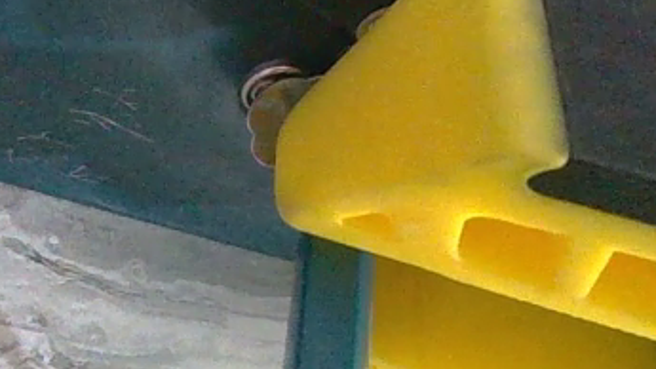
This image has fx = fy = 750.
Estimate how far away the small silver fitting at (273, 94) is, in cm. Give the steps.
Physical size ≈ 1.1 cm
Endpoints: (251, 137), (289, 65)
Size in the image = √((289 − 251)² + (137 − 65)²) = 81 px
Distance = focal length × physical size / size in the image = 750 × 1.1 / 81 = 10.2 cm
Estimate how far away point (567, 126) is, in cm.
5.3
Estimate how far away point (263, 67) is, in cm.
9.9
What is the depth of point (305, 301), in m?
0.096
